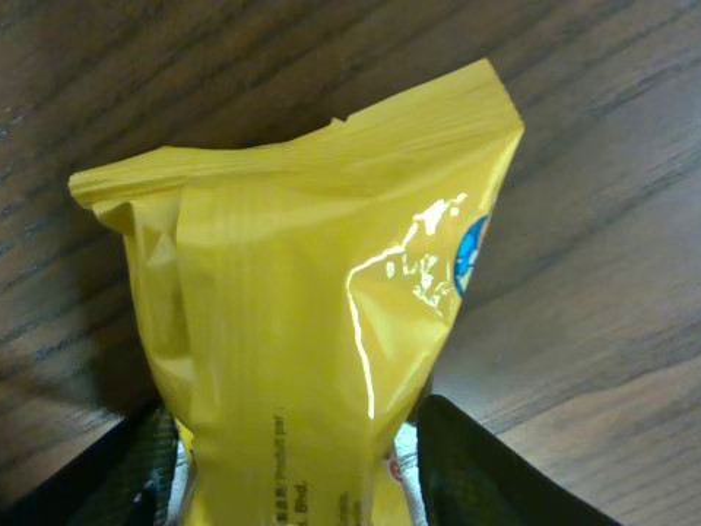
horizontal and vertical end effector correction for the plain yellow glossy pillow packet: Right 0.2 cm, then up 4.6 cm.
lens-to-plain yellow glossy pillow packet distance: 6.7 cm.
